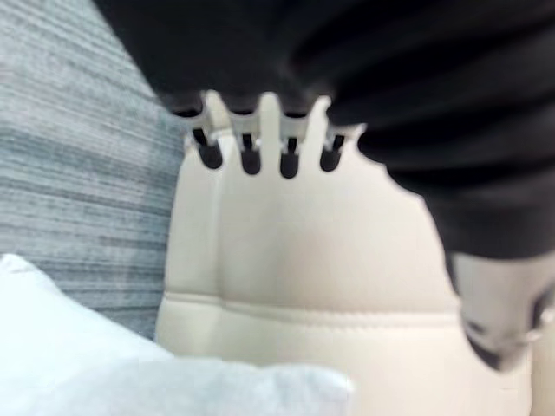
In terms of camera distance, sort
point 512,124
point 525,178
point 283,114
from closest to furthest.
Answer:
point 512,124 → point 525,178 → point 283,114

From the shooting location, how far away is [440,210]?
0.200ft

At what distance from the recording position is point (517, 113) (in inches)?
1.54

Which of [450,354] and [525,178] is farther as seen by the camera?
[450,354]

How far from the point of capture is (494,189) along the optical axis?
0.06 metres

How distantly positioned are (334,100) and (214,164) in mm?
136

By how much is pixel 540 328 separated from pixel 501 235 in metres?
0.06

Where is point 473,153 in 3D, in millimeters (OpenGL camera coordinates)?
(35, 12, -48)

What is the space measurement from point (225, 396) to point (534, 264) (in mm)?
121

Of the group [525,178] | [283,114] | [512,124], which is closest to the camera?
[512,124]

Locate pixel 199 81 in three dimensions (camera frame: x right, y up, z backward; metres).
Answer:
(-0.020, 0.032, -0.061)

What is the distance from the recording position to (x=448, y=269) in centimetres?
8.8

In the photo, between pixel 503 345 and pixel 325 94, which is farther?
pixel 503 345

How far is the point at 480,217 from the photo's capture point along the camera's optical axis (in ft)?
0.19

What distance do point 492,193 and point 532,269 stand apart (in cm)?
5.3

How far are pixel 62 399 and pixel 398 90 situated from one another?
185mm

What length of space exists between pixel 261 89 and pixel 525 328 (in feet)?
0.41

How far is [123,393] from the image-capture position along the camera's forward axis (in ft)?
0.36

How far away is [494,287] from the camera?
0.09m

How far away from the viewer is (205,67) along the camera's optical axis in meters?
0.06

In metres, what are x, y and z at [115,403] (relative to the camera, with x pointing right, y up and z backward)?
(-0.069, -0.076, -0.106)

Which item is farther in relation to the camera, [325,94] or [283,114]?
[283,114]

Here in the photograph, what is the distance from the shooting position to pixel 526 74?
3.9 centimetres
